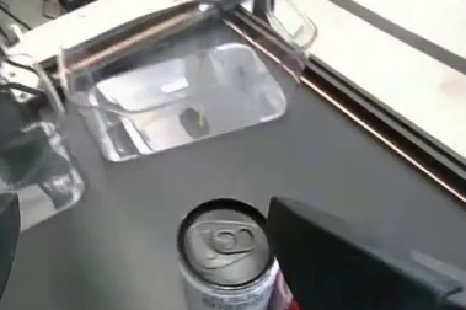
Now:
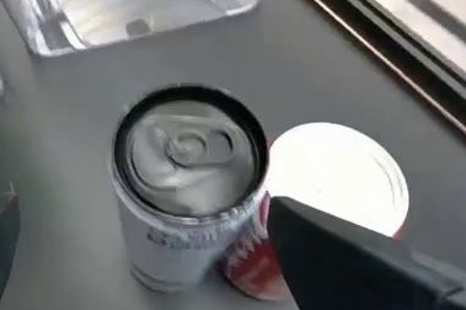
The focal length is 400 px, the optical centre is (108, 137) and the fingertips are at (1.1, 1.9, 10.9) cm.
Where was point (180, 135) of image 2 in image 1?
[219, 233]
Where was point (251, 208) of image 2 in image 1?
[270, 279]
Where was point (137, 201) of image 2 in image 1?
[194, 275]
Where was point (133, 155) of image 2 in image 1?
[190, 245]
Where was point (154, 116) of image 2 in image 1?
[202, 220]
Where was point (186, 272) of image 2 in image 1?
out of view
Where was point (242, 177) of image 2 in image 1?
[262, 258]
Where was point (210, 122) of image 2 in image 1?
[238, 224]
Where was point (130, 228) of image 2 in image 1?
[191, 300]
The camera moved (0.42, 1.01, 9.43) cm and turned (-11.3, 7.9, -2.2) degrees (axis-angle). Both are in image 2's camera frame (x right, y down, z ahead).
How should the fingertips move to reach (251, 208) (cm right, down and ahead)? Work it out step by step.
In image 1: (270, 279)
Lens distortion: small
With the camera's turn undone = (270, 279) rotated by (11.3, -7.9, 2.2) degrees = (199, 195)
Parallax in x = 199 - 251 = -52 px
Pixels from centre = 199 - 108 = 91 px
Depth = (focal length · move right - pixels from centre · move ahead) / parallax = (400 · 0.42 - 91 · 9.43) / (-52) = (168 - 858.13) / (-52) = -690.13 / (-52) = 13.3 cm
Right of the camera = (x - centre x) · depth / focal length = (251 - 108) · 13.3 / 400 = 4.8 cm
Down from the camera = (y - centre y) · depth / focal length = (208 - 137) · 13.3 / 400 = 2.4 cm
Offset = (right, down, depth) - fingertips = (4.8, 2.4, 13.3) - (1.1, 1.9, 10.9) = (3.7, 0.5, 2.4) cm
Would closing now pinch that exact spot? no
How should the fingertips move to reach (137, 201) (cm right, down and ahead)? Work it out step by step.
In image 1: (194, 275)
Lens distortion: small, but the parallax is too slight for a reliable depth
Depth by eye ≈ 13.3 cm
Right of the camera = (x - centre x) · depth / focal length = (137 - 108) · 13.3 / 400 = 1.0 cm
Down from the camera = (y - centre y) · depth / focal length = (201 - 137) · 13.3 / 400 = 2.1 cm
Offset = (right, down, depth) - fingertips = (1.0, 2.1, 13.3) - (1.1, 1.9, 10.9) = (-0.1, 0.2, 2.4) cm
Would closing now pinch that exact spot? no
